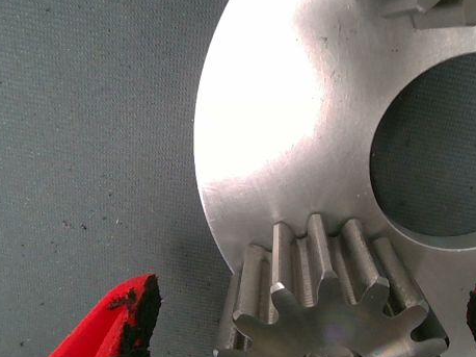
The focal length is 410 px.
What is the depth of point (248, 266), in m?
0.096
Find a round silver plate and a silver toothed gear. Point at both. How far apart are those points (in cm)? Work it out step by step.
Round silver plate: pixel (306, 69), depth ≈ 9.0 cm
Silver toothed gear: pixel (331, 346), depth ≈ 8.2 cm
Offset across the image ≈ 5.9 cm
Depth offset = 9.0 − 8.2 = 0.8 cm
Total distance = √(offset across the image² + depth offset²) = √(5.9² + 0.8²) = 6.0 cm
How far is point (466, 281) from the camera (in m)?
0.114
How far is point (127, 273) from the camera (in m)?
0.123
